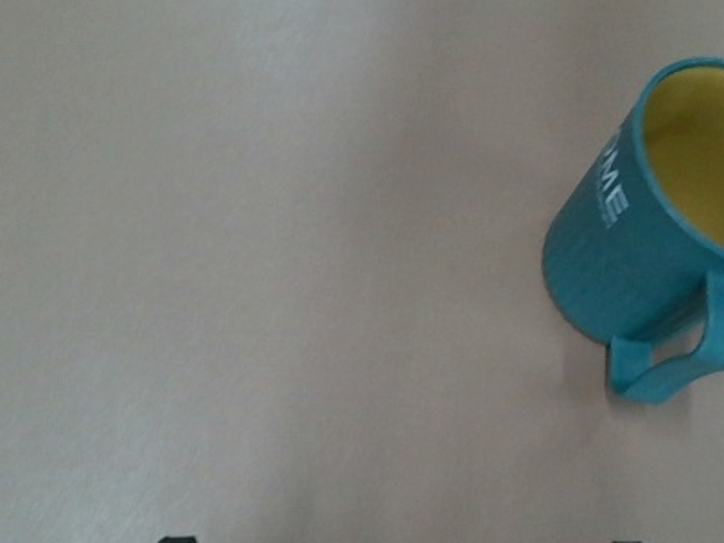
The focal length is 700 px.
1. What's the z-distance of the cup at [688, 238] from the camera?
The cup at [688, 238] sits about 8.0 inches away.
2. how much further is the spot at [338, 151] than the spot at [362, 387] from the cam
1.7 inches behind.
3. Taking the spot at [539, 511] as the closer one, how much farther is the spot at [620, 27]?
The spot at [620, 27] sits 4.4 inches further back.
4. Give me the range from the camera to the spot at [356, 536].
The camera is 9.5 inches from the spot at [356, 536].
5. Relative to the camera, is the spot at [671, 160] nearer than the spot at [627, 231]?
no
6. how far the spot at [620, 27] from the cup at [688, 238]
8.1 inches or so.
